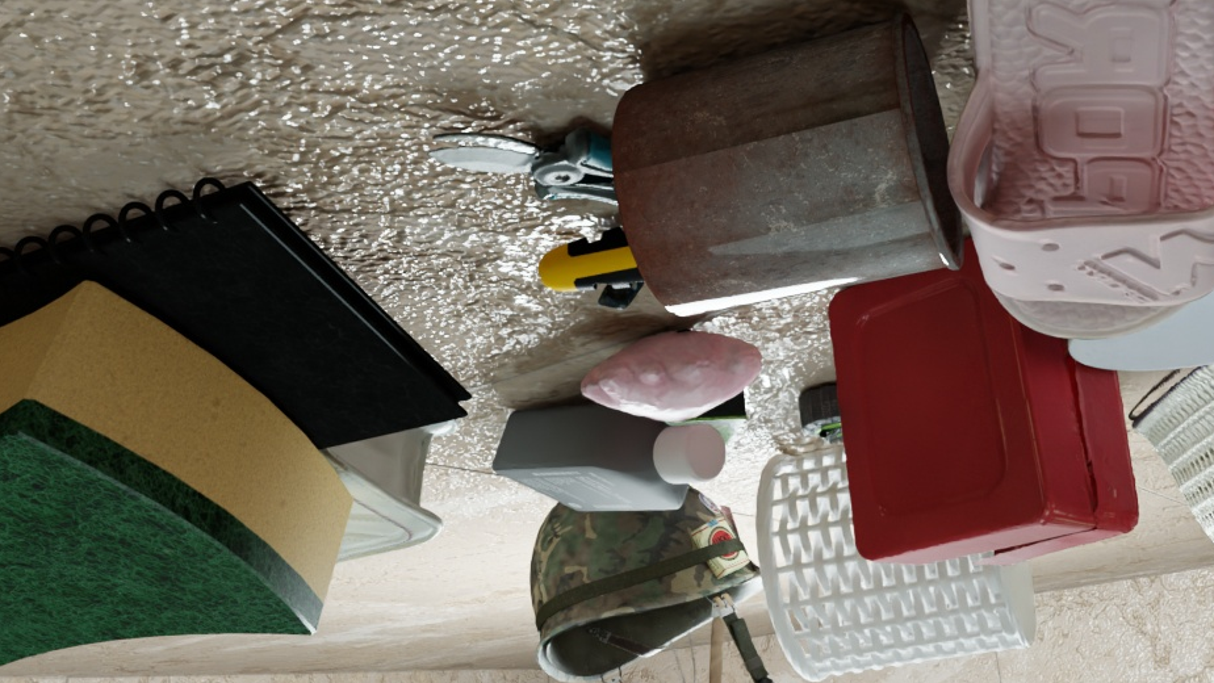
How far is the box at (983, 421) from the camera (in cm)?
63.8
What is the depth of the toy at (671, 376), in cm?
70.9
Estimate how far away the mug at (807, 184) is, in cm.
44.3
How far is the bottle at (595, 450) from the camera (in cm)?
79.9
